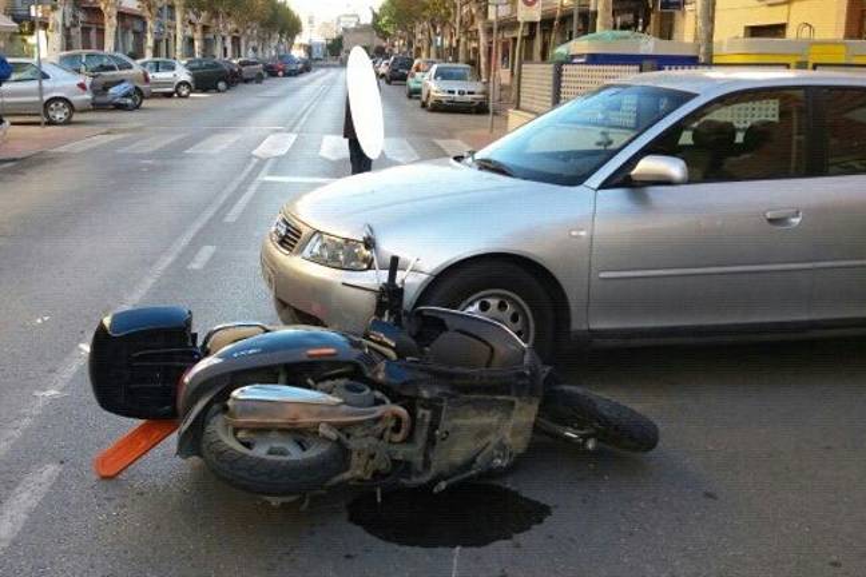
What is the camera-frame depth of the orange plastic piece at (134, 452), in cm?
401.2
